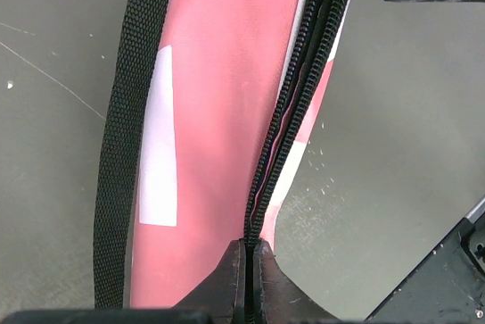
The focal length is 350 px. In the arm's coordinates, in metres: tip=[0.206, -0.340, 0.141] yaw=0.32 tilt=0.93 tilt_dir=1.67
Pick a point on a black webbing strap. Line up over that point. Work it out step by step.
Black webbing strap: at (146, 10)
Spot straight below the gripper: (207, 234)
Error right in the picture: about -0.044 m
Error up in the picture: about 0.106 m
Picture right, in the arm's axes = (cos(yaw), sin(yaw)) = (cos(0.32), sin(0.32)) = (0.949, 0.315)
Picture up, in the arm's axes = (-sin(yaw), cos(yaw)) = (-0.315, 0.949)
Move = error right * picture right + error up * picture up = -0.044 * (0.949, 0.315) + 0.106 * (-0.315, 0.949) = (-0.075, 0.087) m
Goal = tip + move = (0.206, -0.340) + (-0.075, 0.087) = (0.131, -0.253) m
Distance to move = sqrt((-0.075)^2 + 0.087^2) = 0.115 m
Lined up before the move (within 0.02 m)? 0.115 >= 0.02, so no
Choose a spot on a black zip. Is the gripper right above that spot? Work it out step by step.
Black zip: at (334, 3)
Spot straight below the gripper: (207, 234)
Error right in the picture: about 0.022 m
Error up in the picture: about 0.091 m
Picture right, in the arm's axes = (cos(yaw), sin(yaw)) = (cos(0.32), sin(0.32)) = (0.949, 0.315)
Picture up, in the arm's axes = (-sin(yaw), cos(yaw)) = (-0.315, 0.949)
Move = error right * picture right + error up * picture up = 0.022 * (0.949, 0.315) + 0.091 * (-0.315, 0.949) = (-0.008, 0.093) m
Goal = tip + move = (0.206, -0.340) + (-0.008, 0.093) = (0.198, -0.247) m
Distance to move = sqrt((-0.008)^2 + 0.093^2) = 0.093 m
Lined up (within 0.02 m)? 0.093 >= 0.02, so no
